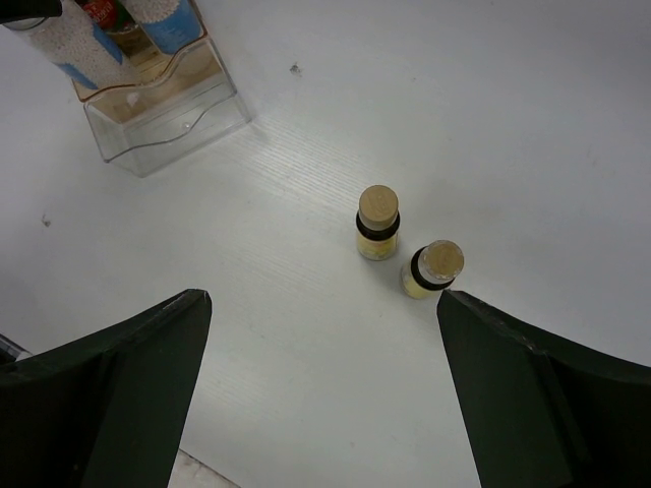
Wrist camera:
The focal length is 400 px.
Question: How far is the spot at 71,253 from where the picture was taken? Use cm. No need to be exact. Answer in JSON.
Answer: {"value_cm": 47}

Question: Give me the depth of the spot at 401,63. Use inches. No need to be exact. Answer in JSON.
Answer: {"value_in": 18}

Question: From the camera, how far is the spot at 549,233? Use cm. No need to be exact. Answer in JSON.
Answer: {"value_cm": 41}

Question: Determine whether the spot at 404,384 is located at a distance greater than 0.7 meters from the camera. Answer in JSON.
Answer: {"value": false}

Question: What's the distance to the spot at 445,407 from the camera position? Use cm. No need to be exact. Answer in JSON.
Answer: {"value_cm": 39}

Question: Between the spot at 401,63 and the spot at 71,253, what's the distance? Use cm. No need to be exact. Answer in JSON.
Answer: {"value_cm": 45}

